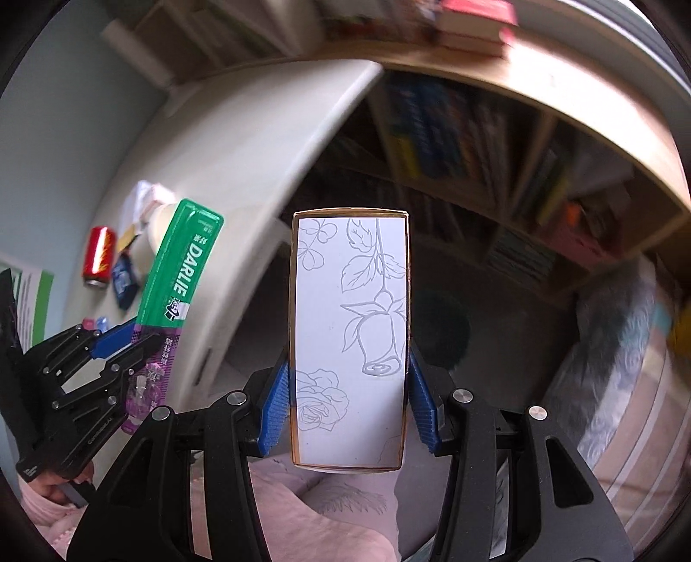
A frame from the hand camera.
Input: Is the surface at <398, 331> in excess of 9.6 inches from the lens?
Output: No
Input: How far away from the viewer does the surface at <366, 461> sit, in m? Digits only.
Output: 0.092
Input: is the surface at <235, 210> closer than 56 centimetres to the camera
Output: Yes
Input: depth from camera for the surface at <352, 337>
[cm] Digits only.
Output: 9.9
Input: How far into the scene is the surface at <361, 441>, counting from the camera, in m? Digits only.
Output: 0.094
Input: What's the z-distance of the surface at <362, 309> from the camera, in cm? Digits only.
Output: 9.9
